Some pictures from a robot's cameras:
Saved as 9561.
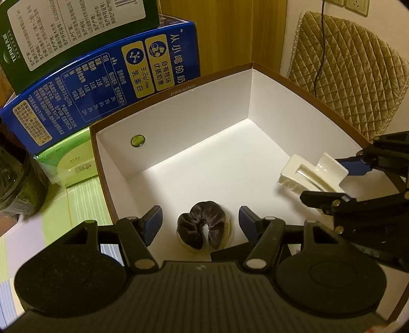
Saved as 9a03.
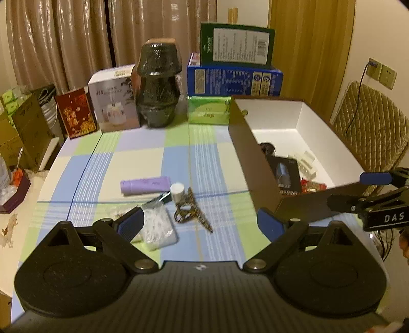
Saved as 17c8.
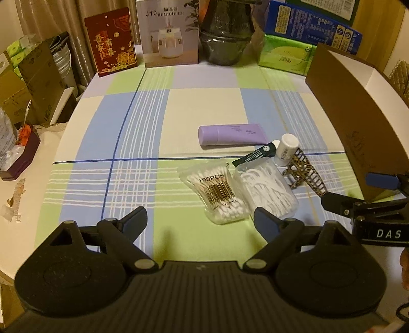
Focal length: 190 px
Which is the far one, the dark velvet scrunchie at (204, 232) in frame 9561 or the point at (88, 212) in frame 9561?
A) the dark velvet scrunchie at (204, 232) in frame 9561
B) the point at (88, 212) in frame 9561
B)
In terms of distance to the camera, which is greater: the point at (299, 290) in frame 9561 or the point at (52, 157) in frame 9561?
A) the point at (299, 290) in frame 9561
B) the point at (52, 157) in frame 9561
B)
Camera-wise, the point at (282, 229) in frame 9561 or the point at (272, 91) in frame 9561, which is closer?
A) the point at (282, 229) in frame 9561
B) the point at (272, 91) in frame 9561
A)
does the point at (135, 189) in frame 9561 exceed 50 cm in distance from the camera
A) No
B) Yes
A)
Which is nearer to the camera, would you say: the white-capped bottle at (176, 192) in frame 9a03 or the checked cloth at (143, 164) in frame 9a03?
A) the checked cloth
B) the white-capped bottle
B)
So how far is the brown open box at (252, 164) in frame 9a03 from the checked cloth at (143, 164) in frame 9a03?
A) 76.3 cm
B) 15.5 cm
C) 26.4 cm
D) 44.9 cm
C)
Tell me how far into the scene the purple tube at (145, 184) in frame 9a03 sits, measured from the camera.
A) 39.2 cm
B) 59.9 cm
A)
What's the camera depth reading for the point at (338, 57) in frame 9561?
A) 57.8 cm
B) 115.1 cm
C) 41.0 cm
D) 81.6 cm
C)
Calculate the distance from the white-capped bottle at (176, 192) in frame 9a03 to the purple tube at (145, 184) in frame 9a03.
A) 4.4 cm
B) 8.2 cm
B)
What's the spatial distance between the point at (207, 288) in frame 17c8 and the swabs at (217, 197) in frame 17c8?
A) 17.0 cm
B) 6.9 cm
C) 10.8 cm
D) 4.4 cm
A)
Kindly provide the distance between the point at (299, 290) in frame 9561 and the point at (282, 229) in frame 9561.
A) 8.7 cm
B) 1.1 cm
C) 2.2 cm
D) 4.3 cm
D)
